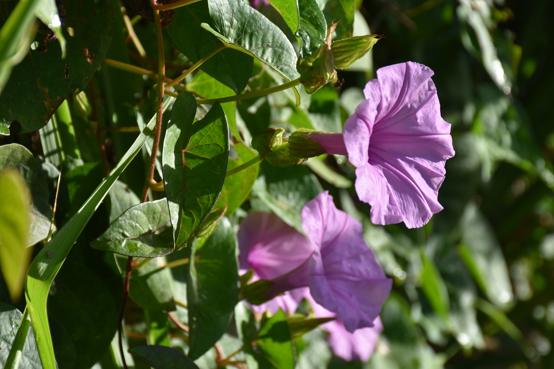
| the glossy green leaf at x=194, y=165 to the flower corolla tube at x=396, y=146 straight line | 9.4 cm |
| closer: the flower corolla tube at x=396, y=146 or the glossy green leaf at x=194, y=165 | the glossy green leaf |
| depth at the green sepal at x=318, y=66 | 20.6 cm |
